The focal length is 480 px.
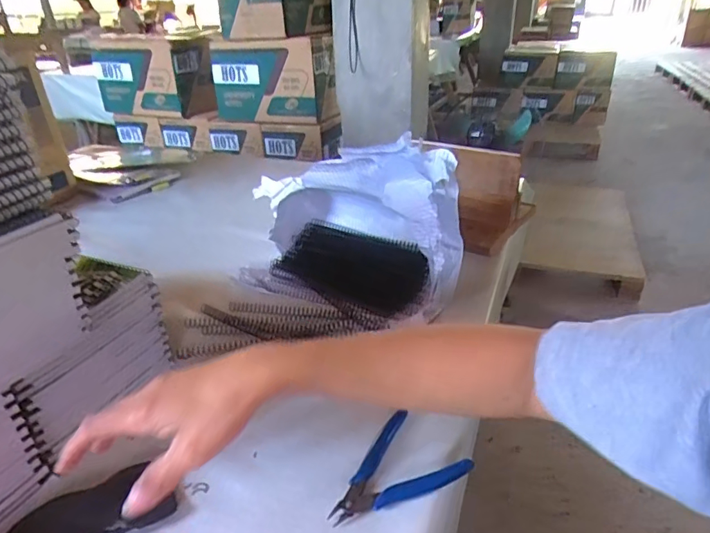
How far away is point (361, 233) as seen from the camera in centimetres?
71.1

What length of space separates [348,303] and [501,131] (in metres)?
1.368

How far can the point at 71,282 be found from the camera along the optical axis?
397mm

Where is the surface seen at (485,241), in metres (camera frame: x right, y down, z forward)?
(0.203, -0.039, 0.748)

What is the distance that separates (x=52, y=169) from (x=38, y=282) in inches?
28.90

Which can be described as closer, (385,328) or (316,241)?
(385,328)

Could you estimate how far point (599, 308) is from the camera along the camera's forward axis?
1.967 meters

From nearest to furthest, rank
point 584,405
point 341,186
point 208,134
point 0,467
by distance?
point 584,405 < point 0,467 < point 341,186 < point 208,134

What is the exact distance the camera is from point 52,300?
389mm

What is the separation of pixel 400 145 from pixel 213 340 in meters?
0.321

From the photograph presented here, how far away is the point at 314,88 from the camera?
1.635 metres

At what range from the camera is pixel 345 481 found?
0.405 m

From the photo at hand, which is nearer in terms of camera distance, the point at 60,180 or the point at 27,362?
the point at 27,362

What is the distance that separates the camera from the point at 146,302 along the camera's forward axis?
50.5 centimetres

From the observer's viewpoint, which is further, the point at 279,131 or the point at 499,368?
the point at 279,131

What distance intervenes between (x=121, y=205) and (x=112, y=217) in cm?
4.7

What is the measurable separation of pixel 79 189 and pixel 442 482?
967 millimetres

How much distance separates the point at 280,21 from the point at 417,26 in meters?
0.454

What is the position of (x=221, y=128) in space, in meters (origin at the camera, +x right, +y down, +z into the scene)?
(-0.513, -0.531, 1.856)

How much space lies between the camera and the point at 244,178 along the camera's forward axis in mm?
967

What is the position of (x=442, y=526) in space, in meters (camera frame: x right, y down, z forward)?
(0.067, 0.200, 0.371)

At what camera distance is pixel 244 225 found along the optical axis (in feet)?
2.803

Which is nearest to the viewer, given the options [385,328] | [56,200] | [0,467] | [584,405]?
[584,405]
